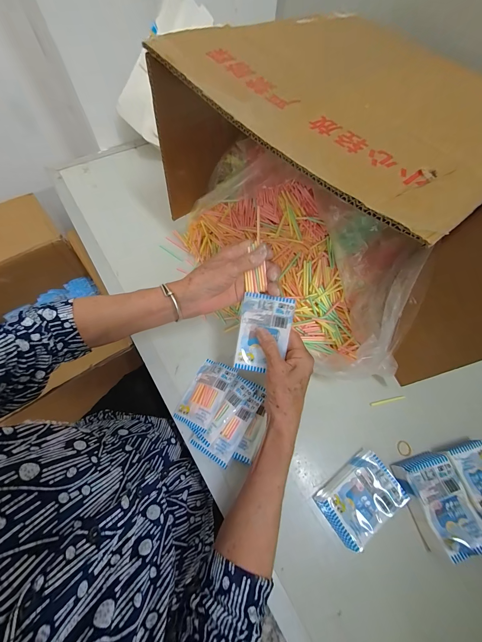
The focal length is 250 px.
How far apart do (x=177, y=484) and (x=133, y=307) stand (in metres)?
0.266

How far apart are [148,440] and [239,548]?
0.702ft

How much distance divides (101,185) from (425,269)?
2.192 ft

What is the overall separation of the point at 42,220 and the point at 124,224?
0.880 feet

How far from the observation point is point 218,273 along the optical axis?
30.3 cm

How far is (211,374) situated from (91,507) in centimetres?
20.9

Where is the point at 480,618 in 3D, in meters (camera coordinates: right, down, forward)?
(0.402, 0.501, 0.429)

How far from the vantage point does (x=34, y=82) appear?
66.8 cm

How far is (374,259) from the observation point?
39.9cm

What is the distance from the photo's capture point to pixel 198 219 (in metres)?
0.517

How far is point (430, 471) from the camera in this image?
0.355 meters

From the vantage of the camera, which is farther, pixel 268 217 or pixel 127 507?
pixel 268 217

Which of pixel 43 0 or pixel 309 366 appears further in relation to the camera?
pixel 43 0

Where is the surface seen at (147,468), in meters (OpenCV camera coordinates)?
(-0.123, 0.194, 0.335)

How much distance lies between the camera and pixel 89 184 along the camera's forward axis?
58.6cm

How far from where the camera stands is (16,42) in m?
0.598

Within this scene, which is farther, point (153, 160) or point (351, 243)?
point (153, 160)

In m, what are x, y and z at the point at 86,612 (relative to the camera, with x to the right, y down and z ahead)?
(-0.112, 0.211, 0.184)

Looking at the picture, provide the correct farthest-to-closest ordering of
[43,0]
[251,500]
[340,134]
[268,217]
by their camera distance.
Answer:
[43,0]
[268,217]
[251,500]
[340,134]

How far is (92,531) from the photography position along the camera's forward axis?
22.3cm

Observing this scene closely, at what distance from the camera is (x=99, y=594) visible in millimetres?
196

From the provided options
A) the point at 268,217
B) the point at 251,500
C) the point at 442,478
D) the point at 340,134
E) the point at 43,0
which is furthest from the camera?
the point at 43,0

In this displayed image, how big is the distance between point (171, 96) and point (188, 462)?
553mm
